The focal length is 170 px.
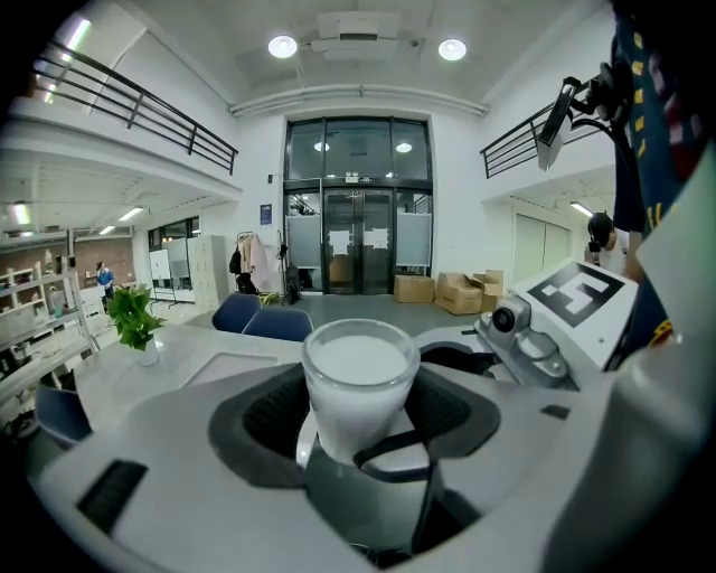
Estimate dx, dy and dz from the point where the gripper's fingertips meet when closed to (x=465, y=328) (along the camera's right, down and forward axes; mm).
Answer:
(95, -9, 34)

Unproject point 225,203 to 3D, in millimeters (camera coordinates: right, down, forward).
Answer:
(-3225, -1938, 3253)

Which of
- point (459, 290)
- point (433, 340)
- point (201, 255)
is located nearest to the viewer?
point (433, 340)

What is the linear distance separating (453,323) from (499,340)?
282.1 centimetres

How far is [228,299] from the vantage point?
3.374ft

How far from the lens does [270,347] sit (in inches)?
24.34

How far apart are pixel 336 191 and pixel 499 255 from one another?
14.146ft

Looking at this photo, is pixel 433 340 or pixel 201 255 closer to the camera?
pixel 433 340

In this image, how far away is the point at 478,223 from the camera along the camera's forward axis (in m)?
3.386

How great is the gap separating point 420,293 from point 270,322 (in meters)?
3.232

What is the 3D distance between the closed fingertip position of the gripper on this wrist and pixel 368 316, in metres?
2.825

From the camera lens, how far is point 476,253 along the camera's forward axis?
3.525m

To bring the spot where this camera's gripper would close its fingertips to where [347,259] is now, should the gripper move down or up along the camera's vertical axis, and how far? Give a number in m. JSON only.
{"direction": "up", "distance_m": 0.606}

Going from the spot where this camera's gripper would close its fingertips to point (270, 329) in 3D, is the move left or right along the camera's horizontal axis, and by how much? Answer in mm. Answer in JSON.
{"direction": "left", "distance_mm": 440}

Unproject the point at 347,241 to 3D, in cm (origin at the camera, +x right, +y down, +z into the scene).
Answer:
(-25.2, -95.8, 380.5)

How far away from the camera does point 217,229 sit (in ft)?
11.045

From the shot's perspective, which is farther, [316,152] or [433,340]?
[316,152]

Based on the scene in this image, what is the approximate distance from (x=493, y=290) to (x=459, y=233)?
59.91 inches

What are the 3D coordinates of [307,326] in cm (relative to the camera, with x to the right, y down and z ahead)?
(-23.7, 20.1, 74.8)

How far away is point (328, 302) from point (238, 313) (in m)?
2.524

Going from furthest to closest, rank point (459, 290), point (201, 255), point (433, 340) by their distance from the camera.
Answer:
point (201, 255) > point (459, 290) > point (433, 340)

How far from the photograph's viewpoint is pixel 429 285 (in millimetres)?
3456

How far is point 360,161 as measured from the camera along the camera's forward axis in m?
3.457

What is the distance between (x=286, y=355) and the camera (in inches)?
22.58

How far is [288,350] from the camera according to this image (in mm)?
601

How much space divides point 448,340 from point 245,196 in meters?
4.608
